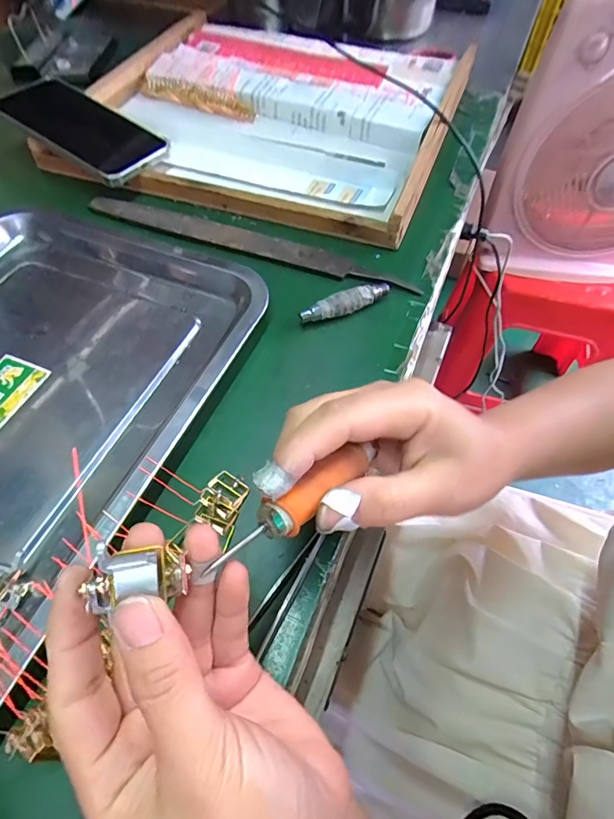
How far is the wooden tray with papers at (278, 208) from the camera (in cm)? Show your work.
Endpoints: (28, 141), (409, 226)
Physical size ≈ 41.1 cm
Apparent size = sqrt((409 - 28)^2 + (226 - 141)^2) = 390 px
Focal length ≈ 450 px
Depth = focal length * physical size / apparent size = 450 * 41.1 / 390 = 47.4 cm
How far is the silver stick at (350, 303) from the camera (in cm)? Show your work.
Endpoints: (300, 318), (390, 288)
Physical size ≈ 7.0 cm
Apparent size = sqrt((390 - 300)^2 + (318 - 288)^2) = 95 px
Depth = focal length * physical size / apparent size = 450 * 7.0 / 95 = 33.2 cm
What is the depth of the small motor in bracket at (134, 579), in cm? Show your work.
Endpoints: (79, 591), (188, 565)
Physical size ≈ 3.8 cm
Apparent size = sqrt((188 - 79)^2 + (591 - 565)^2) = 112 px
Depth = focal length * physical size / apparent size = 450 * 3.8 / 112 = 15.3 cm
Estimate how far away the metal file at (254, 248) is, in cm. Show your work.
Endpoints: (90, 201), (416, 287)
Physical size ≈ 28.3 cm
Apparent size = sqrt((416 - 90)^2 + (287 - 201)^2) = 337 px
Depth = focal length * physical size / apparent size = 450 * 28.3 / 337 = 37.8 cm
